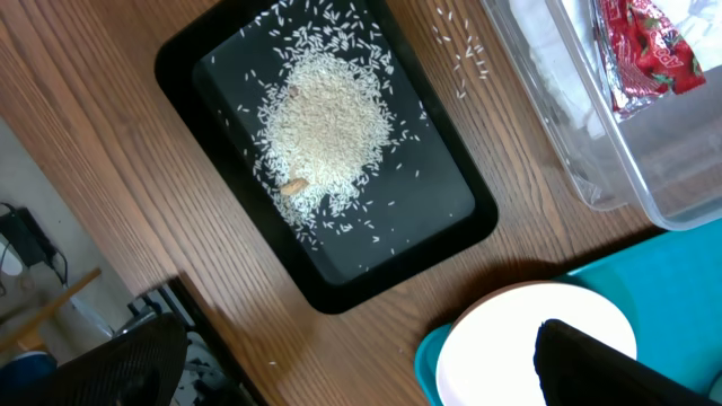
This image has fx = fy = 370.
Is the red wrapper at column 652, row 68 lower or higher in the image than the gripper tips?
higher
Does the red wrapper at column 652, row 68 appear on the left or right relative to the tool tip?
right
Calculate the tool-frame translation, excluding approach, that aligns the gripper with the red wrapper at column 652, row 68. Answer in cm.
right 20.8cm and up 4.6cm
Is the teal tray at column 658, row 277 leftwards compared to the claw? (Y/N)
N
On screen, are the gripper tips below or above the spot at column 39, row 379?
above
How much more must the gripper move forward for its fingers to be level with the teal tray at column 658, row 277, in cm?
21.0cm
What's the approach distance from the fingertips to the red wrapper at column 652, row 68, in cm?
20.5cm
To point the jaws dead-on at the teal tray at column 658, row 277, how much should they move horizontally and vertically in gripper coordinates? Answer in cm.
right 28.3cm and down 14.3cm
